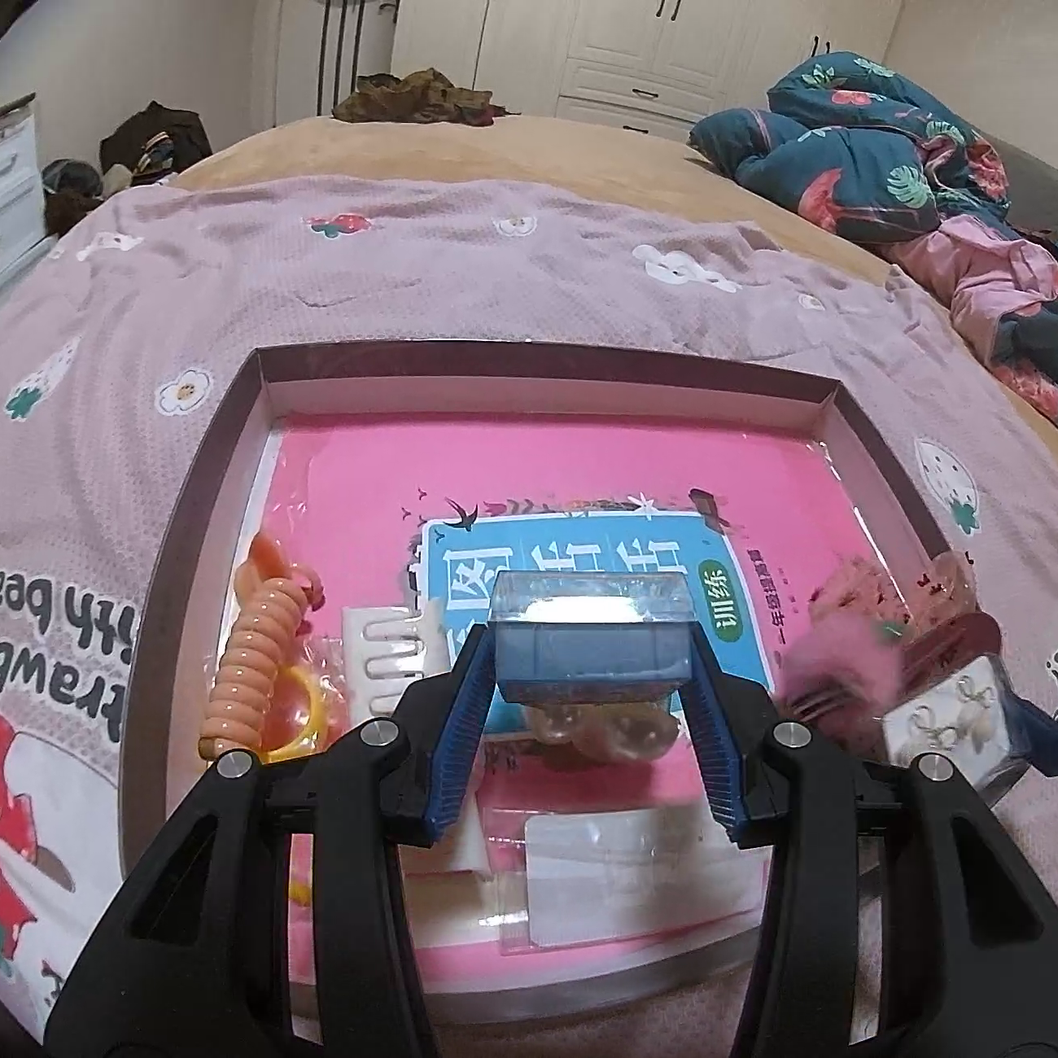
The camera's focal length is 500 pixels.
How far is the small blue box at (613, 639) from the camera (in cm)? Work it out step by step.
True size: about 4.1 cm
Edge pixels: (495, 637), (691, 641)
Size in the image = sqrt((691 - 495)^2 + (641 - 637)^2) = 196 px
Depth = focal length * true size / size in the image = 500 * 4.1 / 196 = 10.5 cm
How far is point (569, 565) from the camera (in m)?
0.182
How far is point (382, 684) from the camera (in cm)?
10.8
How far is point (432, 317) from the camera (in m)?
0.257
